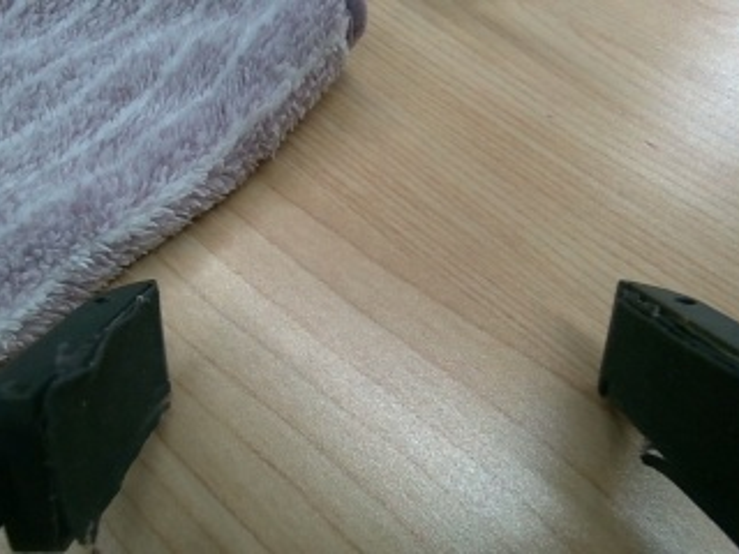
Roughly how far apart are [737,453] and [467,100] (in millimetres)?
104

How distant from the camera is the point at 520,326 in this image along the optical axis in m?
0.11

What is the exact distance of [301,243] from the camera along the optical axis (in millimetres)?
115

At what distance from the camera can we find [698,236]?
121 millimetres

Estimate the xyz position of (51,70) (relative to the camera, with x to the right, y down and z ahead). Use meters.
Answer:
(-0.080, -0.052, 0.121)

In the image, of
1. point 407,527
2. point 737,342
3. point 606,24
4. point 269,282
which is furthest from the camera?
point 606,24

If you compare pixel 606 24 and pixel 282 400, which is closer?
pixel 282 400

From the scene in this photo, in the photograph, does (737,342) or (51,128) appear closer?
(737,342)

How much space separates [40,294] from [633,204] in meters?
0.14

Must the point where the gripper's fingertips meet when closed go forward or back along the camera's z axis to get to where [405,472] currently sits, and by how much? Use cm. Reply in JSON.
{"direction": "back", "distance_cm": 1.9}

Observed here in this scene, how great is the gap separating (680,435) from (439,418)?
4.0cm

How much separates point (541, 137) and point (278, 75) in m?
0.07

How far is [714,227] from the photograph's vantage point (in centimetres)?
12.3

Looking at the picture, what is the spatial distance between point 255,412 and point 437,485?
0.122ft

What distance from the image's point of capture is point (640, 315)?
0.08 meters

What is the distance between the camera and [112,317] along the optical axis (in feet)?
0.24

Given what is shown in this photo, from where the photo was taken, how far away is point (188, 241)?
114 millimetres

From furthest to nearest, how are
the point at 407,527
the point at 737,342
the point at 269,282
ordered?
1. the point at 269,282
2. the point at 407,527
3. the point at 737,342

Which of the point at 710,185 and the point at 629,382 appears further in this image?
the point at 710,185

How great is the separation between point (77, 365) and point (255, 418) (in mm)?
42

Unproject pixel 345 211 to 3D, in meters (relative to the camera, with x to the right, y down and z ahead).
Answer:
(-0.006, -0.016, 0.120)

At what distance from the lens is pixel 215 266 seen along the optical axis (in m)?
0.11

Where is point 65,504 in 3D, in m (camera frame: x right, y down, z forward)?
(-0.037, 0.028, 0.058)

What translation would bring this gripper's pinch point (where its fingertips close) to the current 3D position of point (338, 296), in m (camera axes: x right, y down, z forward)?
(-0.009, -0.002, -0.003)

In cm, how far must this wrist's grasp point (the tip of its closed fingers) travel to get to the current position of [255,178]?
4.4

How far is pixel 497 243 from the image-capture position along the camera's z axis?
0.386ft

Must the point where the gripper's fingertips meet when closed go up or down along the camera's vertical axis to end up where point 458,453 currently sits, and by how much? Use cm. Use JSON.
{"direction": "down", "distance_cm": 2.7}
